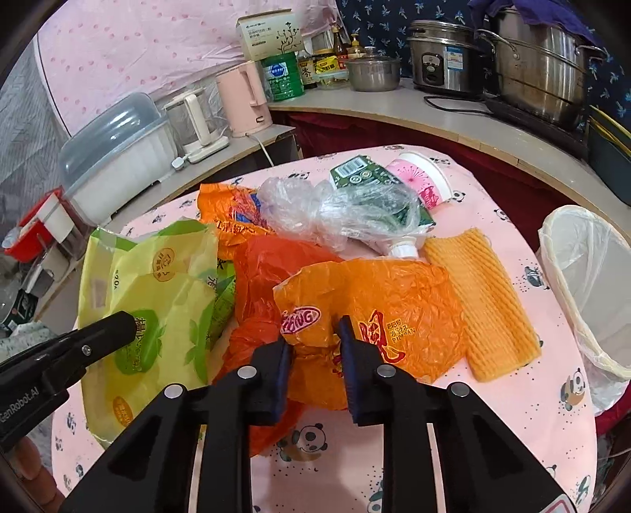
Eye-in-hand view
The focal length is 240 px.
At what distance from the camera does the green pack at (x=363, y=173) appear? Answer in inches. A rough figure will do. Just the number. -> 10
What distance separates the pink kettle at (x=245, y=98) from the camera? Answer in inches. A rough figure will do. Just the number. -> 23
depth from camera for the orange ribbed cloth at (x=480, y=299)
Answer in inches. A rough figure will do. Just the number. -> 6
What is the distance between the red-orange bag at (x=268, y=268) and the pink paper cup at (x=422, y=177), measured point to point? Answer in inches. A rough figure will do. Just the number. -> 7
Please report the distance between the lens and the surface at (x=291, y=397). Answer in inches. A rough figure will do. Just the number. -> 4
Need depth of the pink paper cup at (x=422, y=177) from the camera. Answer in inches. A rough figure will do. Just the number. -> 9
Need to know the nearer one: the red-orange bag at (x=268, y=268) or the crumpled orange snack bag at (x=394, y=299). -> crumpled orange snack bag
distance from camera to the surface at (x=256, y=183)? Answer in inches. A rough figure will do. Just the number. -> 15
